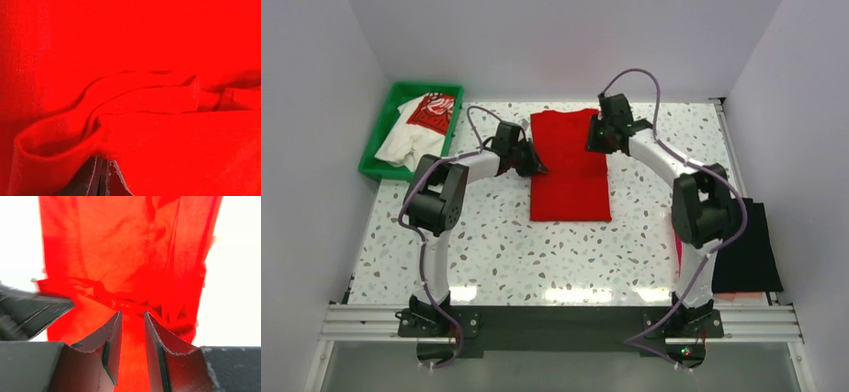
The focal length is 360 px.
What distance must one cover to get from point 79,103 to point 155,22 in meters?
0.051

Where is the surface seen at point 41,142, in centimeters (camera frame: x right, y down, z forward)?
(-3.1, 1.5, 12.3)

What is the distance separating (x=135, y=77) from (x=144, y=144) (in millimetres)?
30

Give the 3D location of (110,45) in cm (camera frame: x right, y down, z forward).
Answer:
(-0.8, -2.1, 14.3)

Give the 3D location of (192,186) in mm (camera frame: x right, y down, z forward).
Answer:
(35, 50, 200)

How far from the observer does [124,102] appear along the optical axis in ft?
0.491

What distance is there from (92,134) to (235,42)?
0.105 meters

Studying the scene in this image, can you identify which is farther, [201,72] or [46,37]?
[201,72]

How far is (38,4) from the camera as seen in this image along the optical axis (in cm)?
11.4

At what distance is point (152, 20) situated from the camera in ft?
0.506

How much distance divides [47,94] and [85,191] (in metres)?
0.038

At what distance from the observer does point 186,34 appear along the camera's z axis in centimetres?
17.1

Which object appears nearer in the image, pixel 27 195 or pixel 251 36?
pixel 27 195

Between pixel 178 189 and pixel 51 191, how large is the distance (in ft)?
0.304

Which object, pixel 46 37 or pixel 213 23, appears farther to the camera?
pixel 213 23

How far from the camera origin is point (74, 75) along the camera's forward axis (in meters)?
0.133

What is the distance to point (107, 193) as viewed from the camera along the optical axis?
0.330ft

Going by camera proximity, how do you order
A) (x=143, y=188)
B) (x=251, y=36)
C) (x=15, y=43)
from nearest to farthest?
(x=15, y=43)
(x=143, y=188)
(x=251, y=36)

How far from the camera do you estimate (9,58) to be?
110 mm

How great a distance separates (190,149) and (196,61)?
45 mm

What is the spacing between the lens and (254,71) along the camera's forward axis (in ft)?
0.717

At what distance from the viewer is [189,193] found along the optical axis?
0.658 ft

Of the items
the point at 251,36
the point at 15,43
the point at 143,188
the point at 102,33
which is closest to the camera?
the point at 15,43
